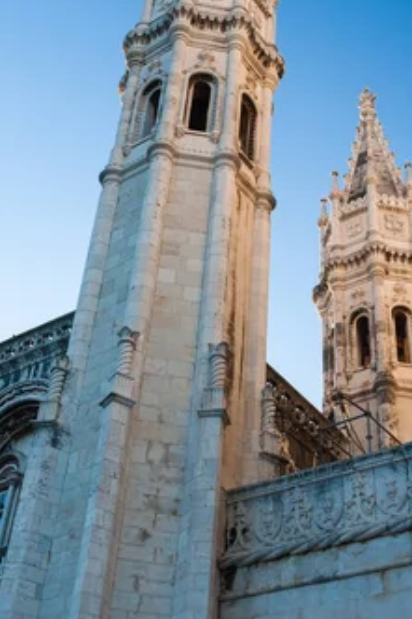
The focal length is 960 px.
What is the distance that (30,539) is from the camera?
14.1 meters

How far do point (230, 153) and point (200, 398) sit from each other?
18.3 feet

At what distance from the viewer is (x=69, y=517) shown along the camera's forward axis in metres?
14.3

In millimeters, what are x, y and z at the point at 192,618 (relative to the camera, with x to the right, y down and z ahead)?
(-174, 4043, 12832)

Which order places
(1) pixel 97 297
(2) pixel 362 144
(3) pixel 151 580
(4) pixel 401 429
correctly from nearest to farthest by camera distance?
(3) pixel 151 580
(1) pixel 97 297
(4) pixel 401 429
(2) pixel 362 144

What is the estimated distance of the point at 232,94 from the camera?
19.6 m

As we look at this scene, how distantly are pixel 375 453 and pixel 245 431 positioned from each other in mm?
3079

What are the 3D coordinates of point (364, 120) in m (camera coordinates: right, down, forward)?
(6.00, -7.17, 36.34)

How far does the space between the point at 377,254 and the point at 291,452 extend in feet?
38.6

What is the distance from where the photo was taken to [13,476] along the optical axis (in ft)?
61.0

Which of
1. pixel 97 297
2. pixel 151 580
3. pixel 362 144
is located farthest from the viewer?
pixel 362 144

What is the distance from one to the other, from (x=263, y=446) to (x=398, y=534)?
3.63 m

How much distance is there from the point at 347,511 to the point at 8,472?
26.7 ft

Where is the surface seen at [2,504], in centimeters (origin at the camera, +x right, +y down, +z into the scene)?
(-387, 370, 1844)

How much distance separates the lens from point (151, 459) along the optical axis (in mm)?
14540

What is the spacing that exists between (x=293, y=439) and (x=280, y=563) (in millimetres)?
6103

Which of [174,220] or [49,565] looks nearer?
[49,565]

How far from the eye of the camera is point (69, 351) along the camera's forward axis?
53.7ft

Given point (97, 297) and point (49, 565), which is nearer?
point (49, 565)

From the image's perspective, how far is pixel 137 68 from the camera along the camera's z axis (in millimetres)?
21137

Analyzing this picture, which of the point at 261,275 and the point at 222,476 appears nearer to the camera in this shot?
the point at 222,476

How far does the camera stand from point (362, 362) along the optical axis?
2801 cm

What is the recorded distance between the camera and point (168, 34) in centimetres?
2092
